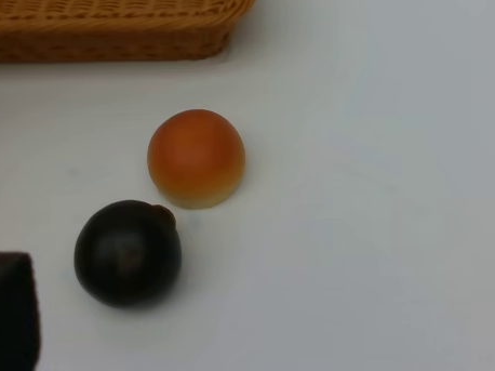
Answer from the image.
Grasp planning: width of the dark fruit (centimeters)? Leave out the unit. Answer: 6.1
